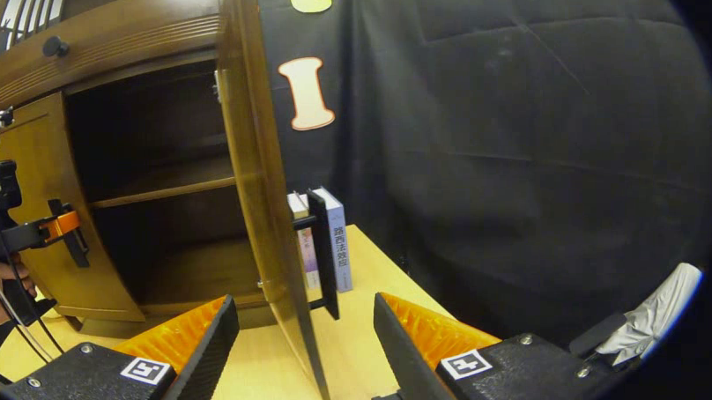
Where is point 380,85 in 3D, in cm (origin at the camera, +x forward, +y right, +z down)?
(93.1, 10.1, -45.9)

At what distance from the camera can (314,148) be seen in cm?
104.2

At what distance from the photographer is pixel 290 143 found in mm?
1001

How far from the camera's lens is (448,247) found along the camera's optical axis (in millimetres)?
854

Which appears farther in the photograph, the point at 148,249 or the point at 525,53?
the point at 148,249

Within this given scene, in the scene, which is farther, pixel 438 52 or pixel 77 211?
pixel 438 52

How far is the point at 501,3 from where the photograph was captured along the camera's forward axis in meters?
0.460

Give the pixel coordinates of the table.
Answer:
[266,396]

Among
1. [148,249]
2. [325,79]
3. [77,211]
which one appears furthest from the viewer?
[325,79]

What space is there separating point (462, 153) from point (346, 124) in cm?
51.0

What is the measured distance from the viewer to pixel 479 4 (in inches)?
20.24

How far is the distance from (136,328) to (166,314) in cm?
11.8

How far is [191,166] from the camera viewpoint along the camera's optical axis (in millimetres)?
528

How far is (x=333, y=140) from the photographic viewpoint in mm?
1079

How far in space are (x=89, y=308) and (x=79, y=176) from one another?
36.4 centimetres

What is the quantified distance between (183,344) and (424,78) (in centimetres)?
88.4

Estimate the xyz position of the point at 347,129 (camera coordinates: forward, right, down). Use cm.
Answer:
(108.2, -2.8, -31.1)

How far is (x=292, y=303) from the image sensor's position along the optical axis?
7.42 inches
